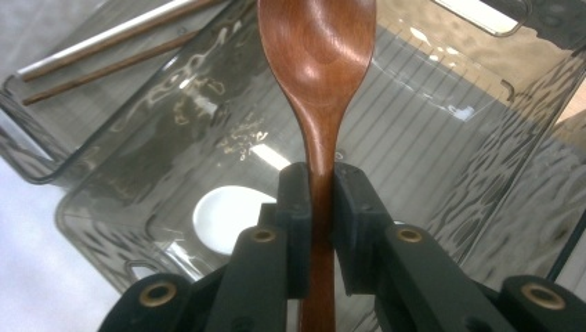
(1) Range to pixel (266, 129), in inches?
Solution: It's roughly 8.7 inches from the lens.
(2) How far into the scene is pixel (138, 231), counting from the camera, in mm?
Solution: Estimated at 195 millimeters.
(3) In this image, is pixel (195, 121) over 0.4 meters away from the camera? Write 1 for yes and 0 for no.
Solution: 0
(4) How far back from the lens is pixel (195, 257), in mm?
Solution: Around 199 millimeters.
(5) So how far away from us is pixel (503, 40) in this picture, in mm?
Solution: Roughly 205 millimeters from the viewpoint.
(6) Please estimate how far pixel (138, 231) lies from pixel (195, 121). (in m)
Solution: 0.082 meters
